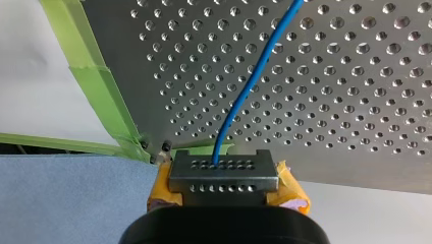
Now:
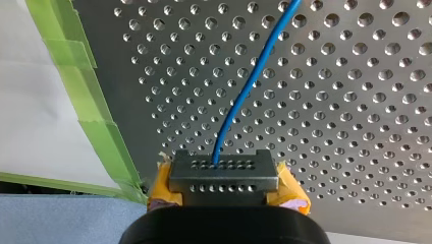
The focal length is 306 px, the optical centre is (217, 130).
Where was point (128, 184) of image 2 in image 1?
[127, 140]
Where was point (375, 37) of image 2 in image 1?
out of view
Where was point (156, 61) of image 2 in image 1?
out of view
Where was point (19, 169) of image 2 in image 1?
[13, 127]
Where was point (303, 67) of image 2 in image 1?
out of view
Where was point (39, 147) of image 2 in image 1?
[30, 101]
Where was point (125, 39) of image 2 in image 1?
out of view
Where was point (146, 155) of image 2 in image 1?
[144, 105]
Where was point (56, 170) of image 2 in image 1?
[51, 127]
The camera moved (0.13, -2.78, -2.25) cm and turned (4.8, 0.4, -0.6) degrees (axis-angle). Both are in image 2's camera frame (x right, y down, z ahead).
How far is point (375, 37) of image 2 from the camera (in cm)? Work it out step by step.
Same point in image 1: out of view, so can't triangulate
Depth by eye: about 20.0 cm
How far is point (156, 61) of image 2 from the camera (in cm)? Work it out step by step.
Same point in image 1: out of view, so can't triangulate
Depth by eye: about 25.3 cm
